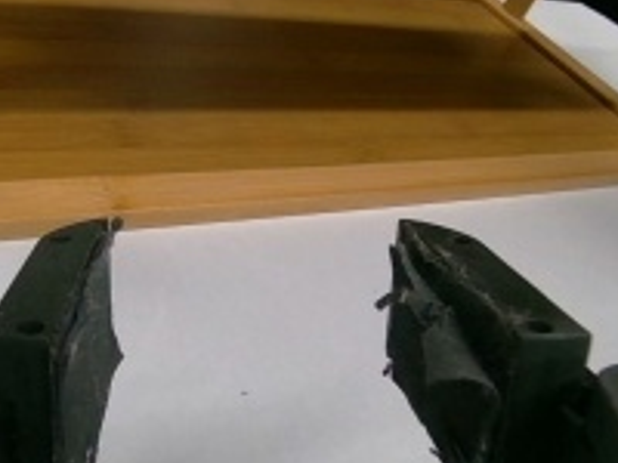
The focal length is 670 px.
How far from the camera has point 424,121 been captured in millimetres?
377

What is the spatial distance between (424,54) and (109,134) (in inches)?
9.66

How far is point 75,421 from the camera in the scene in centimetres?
7.7

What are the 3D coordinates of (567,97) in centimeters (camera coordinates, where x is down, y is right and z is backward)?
(-8.8, 16.5, -47.3)

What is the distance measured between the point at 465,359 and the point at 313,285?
17.4cm

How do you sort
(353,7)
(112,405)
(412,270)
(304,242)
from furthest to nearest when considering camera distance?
(353,7), (304,242), (112,405), (412,270)

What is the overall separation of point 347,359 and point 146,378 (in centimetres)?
7.3

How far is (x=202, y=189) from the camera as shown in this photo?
0.859ft

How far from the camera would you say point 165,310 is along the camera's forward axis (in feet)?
0.731

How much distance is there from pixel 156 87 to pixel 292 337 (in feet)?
0.469

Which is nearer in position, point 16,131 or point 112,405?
point 112,405

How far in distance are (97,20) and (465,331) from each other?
301 millimetres

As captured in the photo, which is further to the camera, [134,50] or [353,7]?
[353,7]

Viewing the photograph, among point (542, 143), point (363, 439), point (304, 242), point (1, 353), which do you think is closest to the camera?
point (1, 353)

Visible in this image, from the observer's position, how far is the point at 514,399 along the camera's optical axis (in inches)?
3.14

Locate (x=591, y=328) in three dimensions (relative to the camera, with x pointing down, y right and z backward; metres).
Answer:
(0.041, 0.117, -0.306)

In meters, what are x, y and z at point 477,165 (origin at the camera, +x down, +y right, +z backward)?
(-0.033, 0.082, -0.356)

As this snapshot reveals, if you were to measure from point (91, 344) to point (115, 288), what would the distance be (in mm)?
141

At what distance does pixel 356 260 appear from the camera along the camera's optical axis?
28.0 centimetres

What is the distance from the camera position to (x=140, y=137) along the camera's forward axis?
27.7 centimetres

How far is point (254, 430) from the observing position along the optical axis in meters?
0.204

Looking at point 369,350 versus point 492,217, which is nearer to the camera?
point 369,350

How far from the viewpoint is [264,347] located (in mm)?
228
